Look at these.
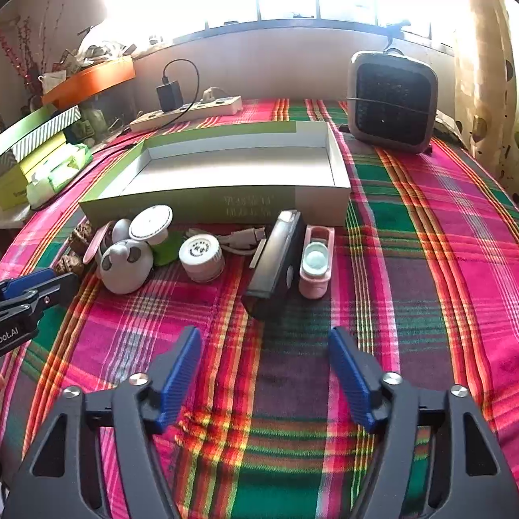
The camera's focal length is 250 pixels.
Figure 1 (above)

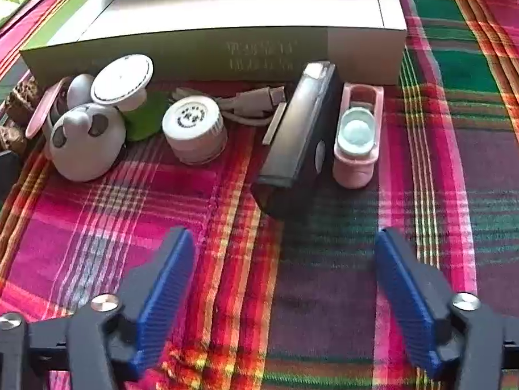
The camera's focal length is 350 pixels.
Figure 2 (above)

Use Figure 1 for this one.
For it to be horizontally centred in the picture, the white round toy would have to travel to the right.
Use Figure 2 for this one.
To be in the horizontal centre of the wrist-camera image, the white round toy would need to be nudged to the right.
